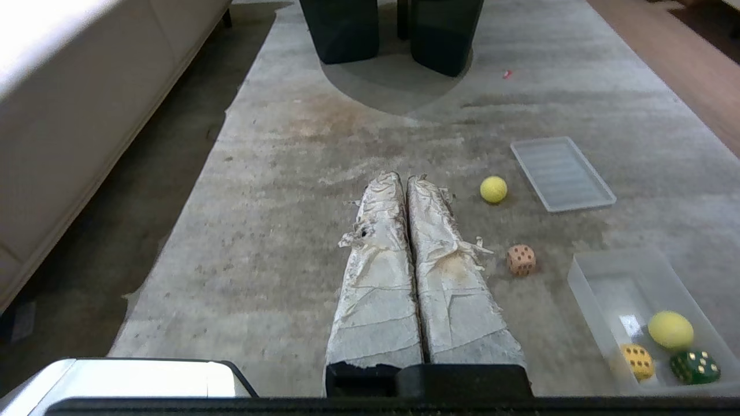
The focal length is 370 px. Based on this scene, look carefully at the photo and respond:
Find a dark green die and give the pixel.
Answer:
(694, 367)

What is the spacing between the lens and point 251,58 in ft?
5.156

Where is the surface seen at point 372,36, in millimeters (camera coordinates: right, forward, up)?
(-2, 1424, 670)

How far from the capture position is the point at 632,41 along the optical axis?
1511 millimetres

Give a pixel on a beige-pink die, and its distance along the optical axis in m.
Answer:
(521, 259), 0.794 m

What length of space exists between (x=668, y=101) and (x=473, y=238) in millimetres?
912

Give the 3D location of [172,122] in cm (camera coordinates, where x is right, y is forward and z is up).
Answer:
(-69.7, 128.8, 30.8)

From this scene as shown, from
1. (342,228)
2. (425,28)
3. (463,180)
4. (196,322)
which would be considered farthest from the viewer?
(425,28)

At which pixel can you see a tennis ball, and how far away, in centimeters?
(492, 189), 92.9 centimeters

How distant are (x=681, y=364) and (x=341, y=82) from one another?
1.248m

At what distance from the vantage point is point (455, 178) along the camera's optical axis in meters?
1.030

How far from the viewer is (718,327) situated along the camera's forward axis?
724mm

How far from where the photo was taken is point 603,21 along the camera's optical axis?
5.349 ft

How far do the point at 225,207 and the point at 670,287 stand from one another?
1.037 meters

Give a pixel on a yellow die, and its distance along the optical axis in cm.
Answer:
(638, 361), 64.0 cm

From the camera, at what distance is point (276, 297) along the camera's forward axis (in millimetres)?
819

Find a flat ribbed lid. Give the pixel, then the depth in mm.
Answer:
(561, 174), 1019 mm

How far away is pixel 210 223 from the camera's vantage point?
972 mm

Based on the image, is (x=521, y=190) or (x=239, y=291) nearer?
(x=239, y=291)

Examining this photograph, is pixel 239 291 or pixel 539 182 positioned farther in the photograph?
pixel 539 182

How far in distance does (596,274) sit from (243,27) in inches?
70.68

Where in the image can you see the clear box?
(589, 285)

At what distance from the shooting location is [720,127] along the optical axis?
1129 millimetres
